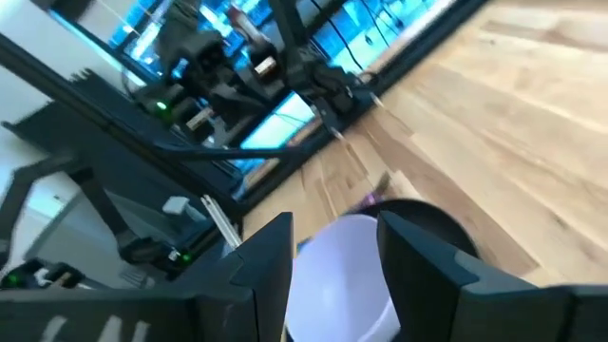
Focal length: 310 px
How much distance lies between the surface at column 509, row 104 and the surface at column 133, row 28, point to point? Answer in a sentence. The actual distance between the surface at column 509, row 104 and the surface at column 133, row 28 is close to 397.8 cm.
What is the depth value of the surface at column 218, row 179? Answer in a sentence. From the lens, the surface at column 218, row 179 is about 73.2 cm away.
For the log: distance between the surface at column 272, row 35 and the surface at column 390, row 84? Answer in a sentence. The surface at column 272, row 35 and the surface at column 390, row 84 sit about 26.4 cm from each other.
